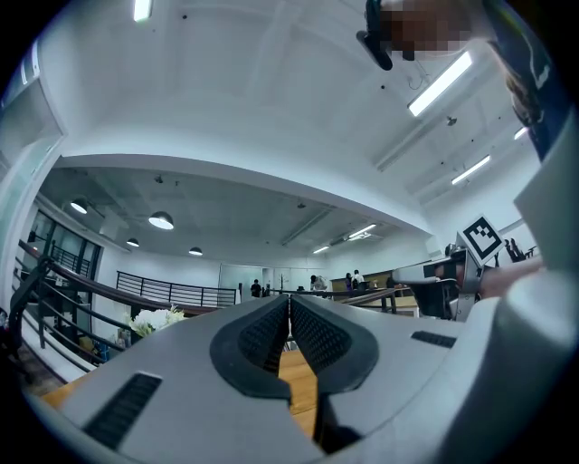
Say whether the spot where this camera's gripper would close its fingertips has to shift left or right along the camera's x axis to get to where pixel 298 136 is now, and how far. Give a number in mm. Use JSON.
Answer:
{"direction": "right", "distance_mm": 124}

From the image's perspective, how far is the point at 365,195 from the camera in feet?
6.24

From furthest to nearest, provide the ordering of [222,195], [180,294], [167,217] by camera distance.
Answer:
[180,294] → [222,195] → [167,217]

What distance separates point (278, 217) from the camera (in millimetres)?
5094

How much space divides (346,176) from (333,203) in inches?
22.50

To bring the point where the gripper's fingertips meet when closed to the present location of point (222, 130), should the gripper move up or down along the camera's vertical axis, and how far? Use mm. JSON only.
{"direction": "up", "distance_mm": 1220}

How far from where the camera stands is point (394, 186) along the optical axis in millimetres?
2837

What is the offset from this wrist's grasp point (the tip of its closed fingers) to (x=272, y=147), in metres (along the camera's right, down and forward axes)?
(-0.210, -1.066, 1.393)

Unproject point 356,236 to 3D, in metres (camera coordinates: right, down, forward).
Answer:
(2.552, 0.207, 4.857)

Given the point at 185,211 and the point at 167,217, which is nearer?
the point at 167,217

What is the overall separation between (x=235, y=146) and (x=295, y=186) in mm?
782

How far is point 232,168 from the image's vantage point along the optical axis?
3.824 ft

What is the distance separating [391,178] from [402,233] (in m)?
2.89

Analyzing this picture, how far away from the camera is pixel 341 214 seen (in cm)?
474.7

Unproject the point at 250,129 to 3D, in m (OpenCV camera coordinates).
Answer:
(-0.506, -1.310, 1.492)

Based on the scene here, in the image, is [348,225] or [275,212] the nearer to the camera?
[275,212]

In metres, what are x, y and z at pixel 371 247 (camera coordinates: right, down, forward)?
(3.664, 0.772, 5.556)

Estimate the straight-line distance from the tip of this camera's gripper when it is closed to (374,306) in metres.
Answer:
2.30

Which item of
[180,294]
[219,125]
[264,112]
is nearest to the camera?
[219,125]

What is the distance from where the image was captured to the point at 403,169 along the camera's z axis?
2.81m

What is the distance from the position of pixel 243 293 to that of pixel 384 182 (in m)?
7.43

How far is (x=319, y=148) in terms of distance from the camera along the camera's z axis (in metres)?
1.95

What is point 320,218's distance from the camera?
4.99m

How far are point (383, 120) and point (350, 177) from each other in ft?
5.14

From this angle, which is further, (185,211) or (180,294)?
(180,294)

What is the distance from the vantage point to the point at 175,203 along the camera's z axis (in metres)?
3.67

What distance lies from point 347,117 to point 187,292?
866.1 centimetres
